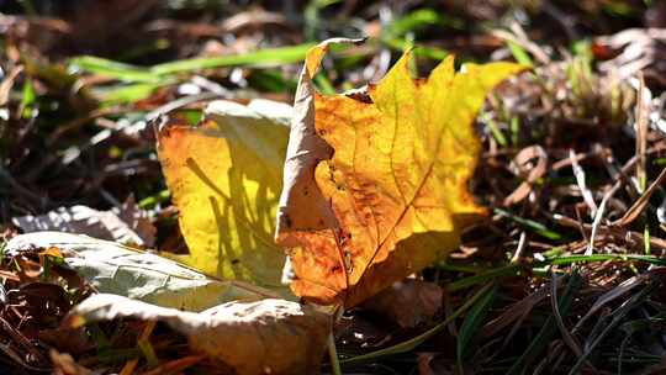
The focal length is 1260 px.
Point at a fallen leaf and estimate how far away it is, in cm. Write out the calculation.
Pixel: (380, 175)
Opposite edges: (304, 296), (452, 57)
Span in pixels = √((452 − 304)² + (296 − 57)²) = 281 px
Real span ≈ 9.5 cm
Depth = focal length × real span / span in pixels = 1260 × 9.5 / 281 = 42.6 cm
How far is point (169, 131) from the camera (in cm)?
45.2
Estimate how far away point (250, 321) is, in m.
0.390
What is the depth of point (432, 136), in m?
0.429
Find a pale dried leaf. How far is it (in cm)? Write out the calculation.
Pixel: (137, 271)
Opposite edges: (11, 239), (273, 294)
Span in pixels = √((273 − 11)² + (294 − 239)²) = 268 px
Real span ≈ 8.9 cm
Depth = focal length × real span / span in pixels = 1260 × 8.9 / 268 = 41.8 cm
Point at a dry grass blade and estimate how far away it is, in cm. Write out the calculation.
Pixel: (600, 218)
Opposite edges: (586, 254), (617, 183)
Span in pixels = √((617 − 586)² + (254 − 183)²) = 77 px
Real span ≈ 2.9 cm
Depth = focal length × real span / span in pixels = 1260 × 2.9 / 77 = 47.5 cm
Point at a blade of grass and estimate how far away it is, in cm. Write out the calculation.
Pixel: (237, 59)
Opposite edges: (151, 69), (313, 46)
Span in pixels = √((313 − 151)² + (69 − 46)²) = 164 px
Real span ≈ 8.4 cm
Depth = focal length × real span / span in pixels = 1260 × 8.4 / 164 = 64.5 cm
